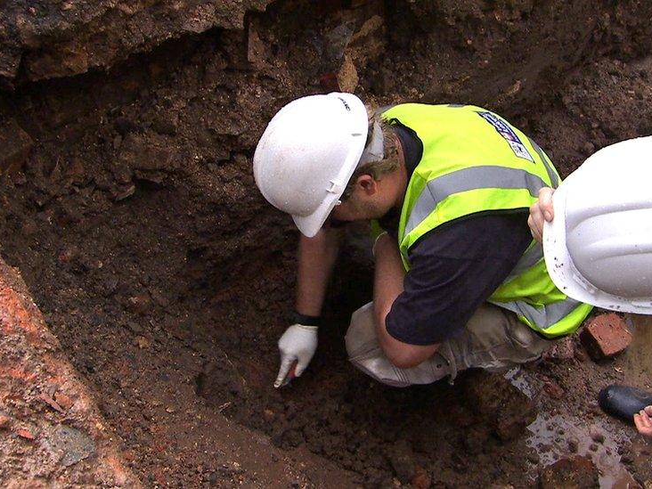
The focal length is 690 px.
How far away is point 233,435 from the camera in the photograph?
2.41m

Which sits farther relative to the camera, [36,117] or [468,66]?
[468,66]

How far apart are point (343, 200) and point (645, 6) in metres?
2.82

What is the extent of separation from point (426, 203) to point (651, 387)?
70.8 inches

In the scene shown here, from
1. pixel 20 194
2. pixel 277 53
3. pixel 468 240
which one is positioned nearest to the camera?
pixel 468 240

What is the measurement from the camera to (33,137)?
8.14 feet

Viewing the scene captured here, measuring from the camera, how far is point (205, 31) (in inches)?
104

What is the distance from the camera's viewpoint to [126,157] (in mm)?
2688

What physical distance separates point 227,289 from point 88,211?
0.71 meters

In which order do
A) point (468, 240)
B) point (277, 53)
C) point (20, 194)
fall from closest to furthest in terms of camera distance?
point (468, 240)
point (20, 194)
point (277, 53)

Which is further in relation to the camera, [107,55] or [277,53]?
[277,53]

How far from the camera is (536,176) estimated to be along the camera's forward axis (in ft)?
7.22

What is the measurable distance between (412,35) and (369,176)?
1426 mm

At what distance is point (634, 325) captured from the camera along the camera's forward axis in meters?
3.38

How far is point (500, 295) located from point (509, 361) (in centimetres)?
35

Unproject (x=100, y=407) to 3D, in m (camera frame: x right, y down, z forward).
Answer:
(-0.69, 0.50, 2.10)

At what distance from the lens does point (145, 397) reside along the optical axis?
2.30 m

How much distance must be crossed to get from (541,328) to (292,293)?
1216mm

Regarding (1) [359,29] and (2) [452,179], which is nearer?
(2) [452,179]

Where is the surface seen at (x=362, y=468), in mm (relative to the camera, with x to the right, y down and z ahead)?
(145, 885, 2742)

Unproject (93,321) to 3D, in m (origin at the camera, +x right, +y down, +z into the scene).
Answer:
(-0.83, 0.27, 2.46)

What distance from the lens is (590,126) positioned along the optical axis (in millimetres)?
3944

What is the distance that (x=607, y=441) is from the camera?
10.00 ft
